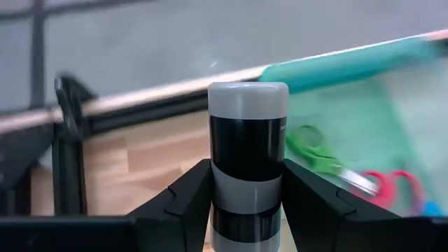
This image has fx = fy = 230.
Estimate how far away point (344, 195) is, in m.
0.069
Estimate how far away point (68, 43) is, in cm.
100.2
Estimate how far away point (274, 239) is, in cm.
9.4
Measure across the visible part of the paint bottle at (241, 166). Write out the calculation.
Real size ~ 2.8 cm
Endpoints: (211, 166), (281, 166)
Apparent size = 281 - 211 = 70 px
